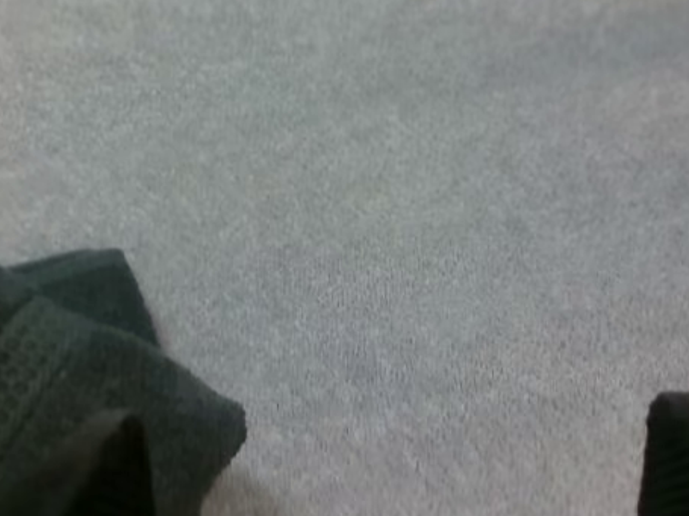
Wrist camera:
Q1. Please report the distance between the lens and the spot at pixel <439, 205>. [cm]
A1. 44 centimetres

Q2. depth check: the spot at pixel <232, 432> beyond the spot at pixel <452, 158>? Write 1 for yes and 0 for no.
A2. 0

Q3. how far the spot at pixel <439, 205> from the spot at pixel <597, 179>
[cm]
A3. 8 centimetres

Q4. depth from camera for the spot at pixel <597, 179>
[cm]
A4. 45 centimetres

